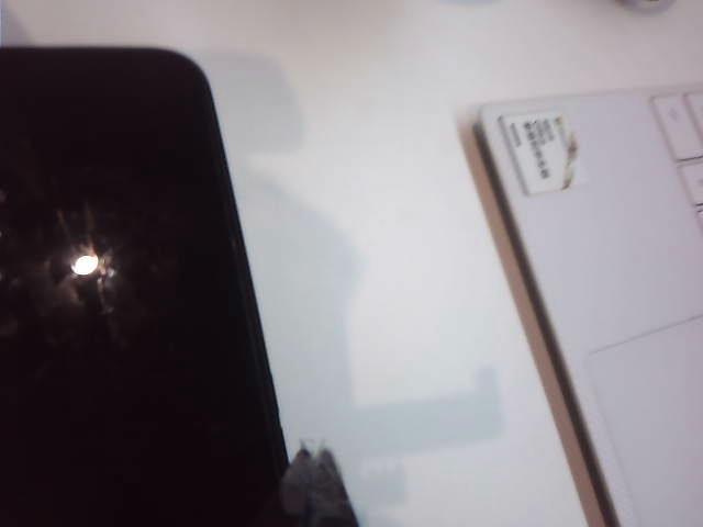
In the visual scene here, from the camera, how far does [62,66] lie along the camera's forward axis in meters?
0.134

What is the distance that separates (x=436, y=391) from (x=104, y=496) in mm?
90

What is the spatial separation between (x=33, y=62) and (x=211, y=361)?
0.092 meters

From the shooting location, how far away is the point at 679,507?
0.525ft

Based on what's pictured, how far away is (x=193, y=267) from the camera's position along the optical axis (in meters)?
0.130

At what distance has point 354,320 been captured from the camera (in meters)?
0.149

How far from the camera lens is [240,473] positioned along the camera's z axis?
12.1 cm

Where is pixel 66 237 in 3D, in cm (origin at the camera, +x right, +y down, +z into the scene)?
(-7.1, -0.6, 12.3)

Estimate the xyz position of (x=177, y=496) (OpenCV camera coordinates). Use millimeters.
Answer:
(-41, 54, 115)

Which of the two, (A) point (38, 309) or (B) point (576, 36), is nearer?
(A) point (38, 309)

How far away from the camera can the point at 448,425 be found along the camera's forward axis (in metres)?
0.150

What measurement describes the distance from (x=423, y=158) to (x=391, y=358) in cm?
6.9

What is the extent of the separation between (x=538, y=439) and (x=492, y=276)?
53mm

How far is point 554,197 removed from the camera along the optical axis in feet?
0.580

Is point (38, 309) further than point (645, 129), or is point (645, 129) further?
point (645, 129)

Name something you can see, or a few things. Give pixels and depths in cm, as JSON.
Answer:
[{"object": "white laptop", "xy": [615, 286], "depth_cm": 17.5}]

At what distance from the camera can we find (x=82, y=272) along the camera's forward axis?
12.2cm
